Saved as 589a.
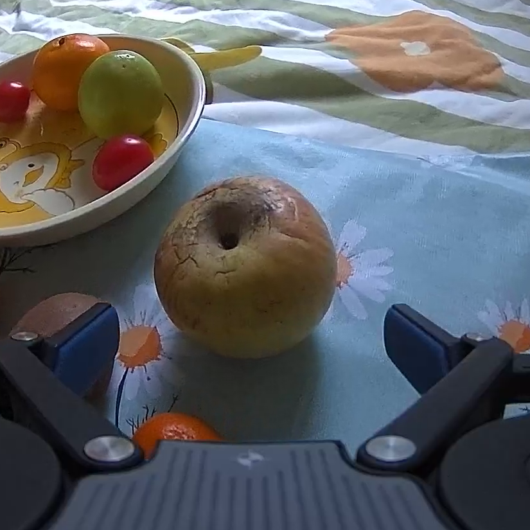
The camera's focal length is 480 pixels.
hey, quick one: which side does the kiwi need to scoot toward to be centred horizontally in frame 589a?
right
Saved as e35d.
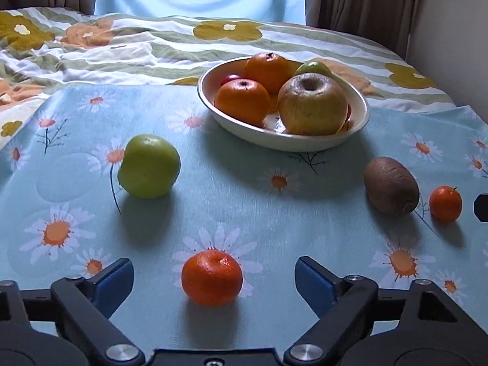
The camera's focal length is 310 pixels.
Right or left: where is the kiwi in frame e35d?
right
